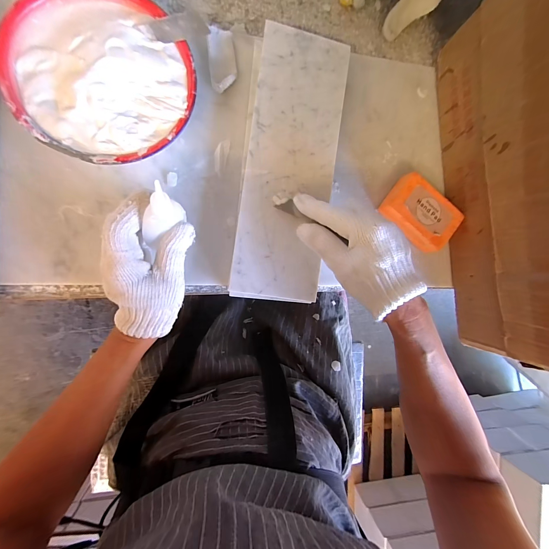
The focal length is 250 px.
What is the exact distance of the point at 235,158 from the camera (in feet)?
1.005

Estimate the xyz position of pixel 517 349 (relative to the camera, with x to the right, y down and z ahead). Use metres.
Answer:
(0.270, 0.083, 0.282)

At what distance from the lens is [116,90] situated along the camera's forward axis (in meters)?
0.241

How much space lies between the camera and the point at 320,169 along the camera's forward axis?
0.295 meters

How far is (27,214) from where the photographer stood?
26.8 centimetres

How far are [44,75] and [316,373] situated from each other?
45.3 cm

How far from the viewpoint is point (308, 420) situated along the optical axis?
12.99 inches

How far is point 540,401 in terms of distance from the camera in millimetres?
1006

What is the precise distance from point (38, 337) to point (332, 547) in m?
1.228

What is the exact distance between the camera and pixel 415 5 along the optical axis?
1.048 feet

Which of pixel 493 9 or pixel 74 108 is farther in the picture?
pixel 493 9

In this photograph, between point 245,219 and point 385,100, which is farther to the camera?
point 385,100

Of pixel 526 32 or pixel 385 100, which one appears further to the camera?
pixel 385 100

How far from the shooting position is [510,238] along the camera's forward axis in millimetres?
274

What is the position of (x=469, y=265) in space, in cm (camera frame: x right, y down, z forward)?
(25.3, -1.2, 32.9)

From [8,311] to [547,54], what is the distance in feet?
5.093

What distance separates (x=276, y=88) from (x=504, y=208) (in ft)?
0.926

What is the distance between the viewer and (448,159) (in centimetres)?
34.5

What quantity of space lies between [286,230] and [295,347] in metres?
0.191

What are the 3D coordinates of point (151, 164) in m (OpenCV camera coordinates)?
(-0.141, -0.127, 0.292)

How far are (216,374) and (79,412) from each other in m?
0.147
